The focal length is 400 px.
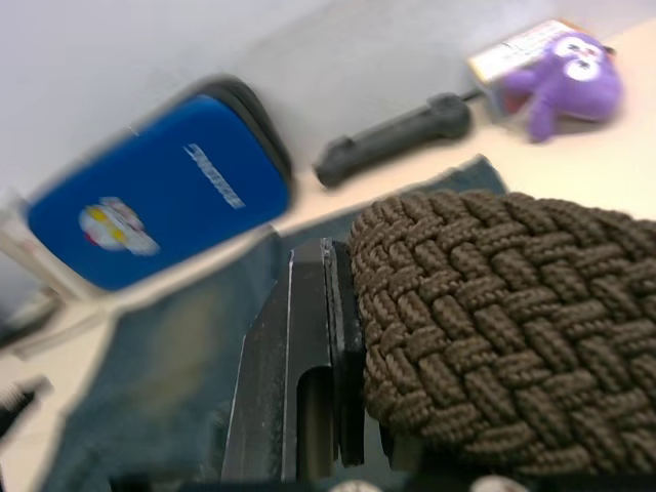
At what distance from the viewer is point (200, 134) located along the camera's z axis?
521 millimetres

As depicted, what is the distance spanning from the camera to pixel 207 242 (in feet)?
2.045

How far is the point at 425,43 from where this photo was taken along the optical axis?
550 mm

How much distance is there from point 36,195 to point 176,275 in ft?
0.756

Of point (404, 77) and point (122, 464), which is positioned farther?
point (404, 77)

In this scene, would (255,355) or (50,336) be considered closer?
(255,355)

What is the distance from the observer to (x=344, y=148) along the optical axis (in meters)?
0.596

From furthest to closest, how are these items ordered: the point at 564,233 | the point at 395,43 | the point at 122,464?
1. the point at 395,43
2. the point at 122,464
3. the point at 564,233

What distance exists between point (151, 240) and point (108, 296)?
182mm

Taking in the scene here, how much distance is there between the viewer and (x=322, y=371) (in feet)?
0.196

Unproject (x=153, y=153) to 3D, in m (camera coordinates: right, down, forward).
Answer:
(-0.232, -0.119, 0.537)

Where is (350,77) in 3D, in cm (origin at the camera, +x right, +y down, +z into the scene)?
(3.4, -24.0, 58.4)

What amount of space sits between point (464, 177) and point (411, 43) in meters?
0.230

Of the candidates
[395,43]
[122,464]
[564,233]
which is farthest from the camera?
[395,43]

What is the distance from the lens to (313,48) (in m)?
0.565

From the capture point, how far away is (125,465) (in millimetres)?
356

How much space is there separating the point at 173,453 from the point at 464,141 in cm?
47.1

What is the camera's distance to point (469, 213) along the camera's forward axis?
6.4 cm

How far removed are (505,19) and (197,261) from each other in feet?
1.834

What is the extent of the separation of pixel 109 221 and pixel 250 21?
14.07 inches

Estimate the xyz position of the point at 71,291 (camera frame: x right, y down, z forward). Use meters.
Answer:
(-0.473, 0.091, 0.739)

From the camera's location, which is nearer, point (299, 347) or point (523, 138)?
point (299, 347)

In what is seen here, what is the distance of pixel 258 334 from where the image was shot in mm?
69
